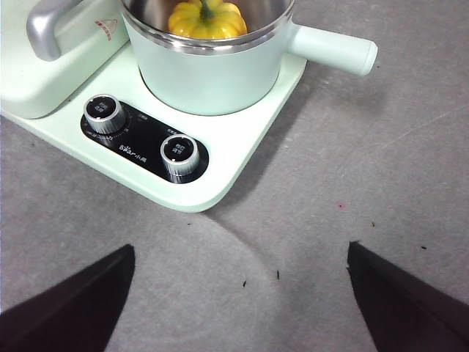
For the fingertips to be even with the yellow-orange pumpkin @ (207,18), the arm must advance 9.9 in.
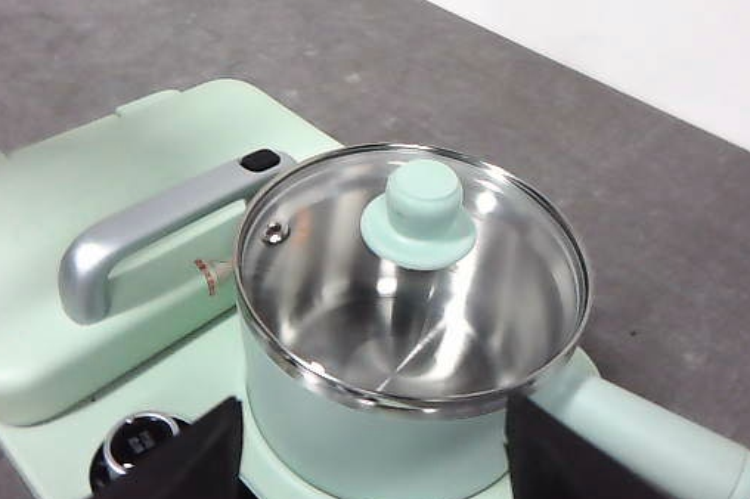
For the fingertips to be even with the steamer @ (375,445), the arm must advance 4.6 in.
